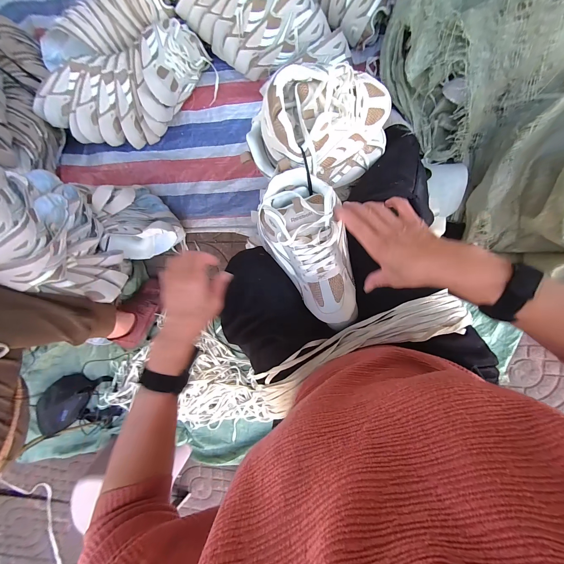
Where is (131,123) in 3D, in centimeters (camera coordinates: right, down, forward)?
(-43.3, -45.5, 73.2)

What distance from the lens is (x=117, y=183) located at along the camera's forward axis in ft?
2.772

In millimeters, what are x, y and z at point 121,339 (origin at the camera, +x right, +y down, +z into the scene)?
(-487, 174, 775)

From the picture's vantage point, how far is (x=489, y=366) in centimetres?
39.9

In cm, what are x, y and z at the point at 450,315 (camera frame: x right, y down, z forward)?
(25.8, 5.2, 39.1)

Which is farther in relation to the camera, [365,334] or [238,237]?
[238,237]

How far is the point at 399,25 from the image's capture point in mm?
557

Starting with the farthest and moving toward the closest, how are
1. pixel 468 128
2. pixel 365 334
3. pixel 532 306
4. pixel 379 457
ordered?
pixel 468 128
pixel 365 334
pixel 532 306
pixel 379 457

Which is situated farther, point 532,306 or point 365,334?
point 365,334

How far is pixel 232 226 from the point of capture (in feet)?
2.704

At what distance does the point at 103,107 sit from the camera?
705 mm

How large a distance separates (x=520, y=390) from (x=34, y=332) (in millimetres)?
1264

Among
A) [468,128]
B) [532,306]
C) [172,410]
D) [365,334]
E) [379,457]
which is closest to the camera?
[379,457]

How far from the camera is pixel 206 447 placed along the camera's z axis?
858 mm

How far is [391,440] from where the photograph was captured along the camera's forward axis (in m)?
0.202

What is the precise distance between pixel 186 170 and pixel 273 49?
0.409m

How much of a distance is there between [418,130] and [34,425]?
1578 mm

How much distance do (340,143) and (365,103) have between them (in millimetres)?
68

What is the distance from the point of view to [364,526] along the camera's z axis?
155 millimetres

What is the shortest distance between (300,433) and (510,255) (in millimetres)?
738

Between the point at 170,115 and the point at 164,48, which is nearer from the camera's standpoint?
the point at 164,48

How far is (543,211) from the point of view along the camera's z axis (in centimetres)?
52.4

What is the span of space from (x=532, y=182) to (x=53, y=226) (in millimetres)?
1080
